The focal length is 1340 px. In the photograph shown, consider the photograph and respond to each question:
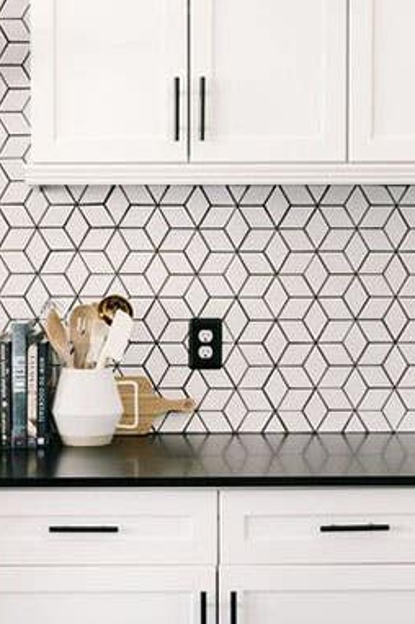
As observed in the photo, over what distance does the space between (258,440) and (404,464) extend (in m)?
0.47

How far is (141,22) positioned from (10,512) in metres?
1.13

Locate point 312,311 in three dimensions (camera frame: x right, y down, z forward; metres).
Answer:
(0.26, 0.00, 3.38)

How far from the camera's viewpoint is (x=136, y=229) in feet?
11.0

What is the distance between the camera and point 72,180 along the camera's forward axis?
10.0 feet

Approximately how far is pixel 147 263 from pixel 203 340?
238 millimetres

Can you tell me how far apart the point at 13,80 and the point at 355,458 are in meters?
1.26

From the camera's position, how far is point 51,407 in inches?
125

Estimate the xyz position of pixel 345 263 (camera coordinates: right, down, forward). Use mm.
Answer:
(346, -121, 3391)

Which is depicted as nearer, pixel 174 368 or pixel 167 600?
pixel 167 600

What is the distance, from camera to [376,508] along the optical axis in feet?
9.09

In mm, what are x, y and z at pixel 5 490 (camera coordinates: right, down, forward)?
(-413, 367, 2722)

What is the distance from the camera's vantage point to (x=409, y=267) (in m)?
3.39

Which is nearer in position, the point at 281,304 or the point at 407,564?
the point at 407,564

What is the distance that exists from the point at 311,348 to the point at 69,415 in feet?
2.16

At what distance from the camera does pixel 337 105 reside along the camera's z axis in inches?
119

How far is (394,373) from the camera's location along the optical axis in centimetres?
339

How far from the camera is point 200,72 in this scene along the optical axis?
3.01 metres

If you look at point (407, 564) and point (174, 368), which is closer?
point (407, 564)

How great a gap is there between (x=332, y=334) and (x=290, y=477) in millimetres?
719

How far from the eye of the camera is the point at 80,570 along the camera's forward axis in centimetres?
274
